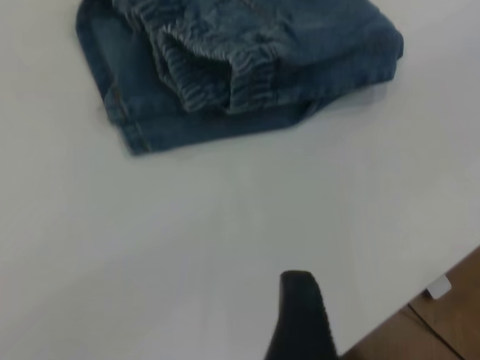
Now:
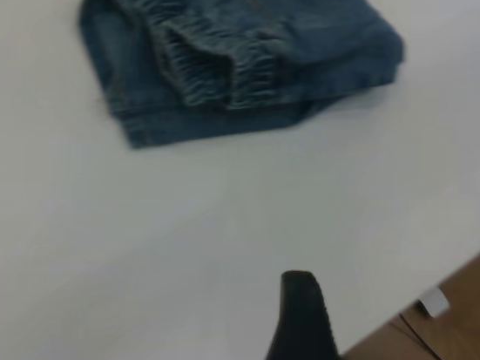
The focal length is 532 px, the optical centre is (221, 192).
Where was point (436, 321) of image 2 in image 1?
[438, 302]
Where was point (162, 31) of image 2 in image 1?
[160, 37]
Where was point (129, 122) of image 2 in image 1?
[128, 129]
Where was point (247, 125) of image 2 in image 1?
[247, 127]
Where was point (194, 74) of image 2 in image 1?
[193, 80]
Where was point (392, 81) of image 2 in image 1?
[391, 78]
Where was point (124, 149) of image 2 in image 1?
[123, 156]
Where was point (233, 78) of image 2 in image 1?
[232, 82]
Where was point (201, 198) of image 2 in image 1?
[204, 202]
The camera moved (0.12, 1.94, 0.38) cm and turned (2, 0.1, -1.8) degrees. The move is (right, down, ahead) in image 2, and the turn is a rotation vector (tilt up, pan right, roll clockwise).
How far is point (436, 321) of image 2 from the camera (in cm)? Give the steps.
Match in image 1: (438, 302)
Lens distortion: small
With the camera's turn undone = (438, 302) rotated by (-2, -0.1, 1.8) degrees = (435, 328)
Parallax in y = 328 - 321 = 7 px, too small to triangulate
Estimated depth ≈ 121.8 cm
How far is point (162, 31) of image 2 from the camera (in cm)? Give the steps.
Match in image 1: (160, 37)
Lens distortion: small
With the camera's turn undone = (160, 37) rotated by (-2, -0.1, 1.8) degrees = (164, 55)
Parallax in y = 55 - 31 = 24 px
Pixels from centre = 55 - 192 = -137 px
Depth = (focal length × move down - pixels from centre × move ahead) / parallax = (532 × 1.94 - (-137) × 0.38) / 24 = (1032.08 - (-52.06)) / 24 = 1084.14 / 24 = 45.2 cm
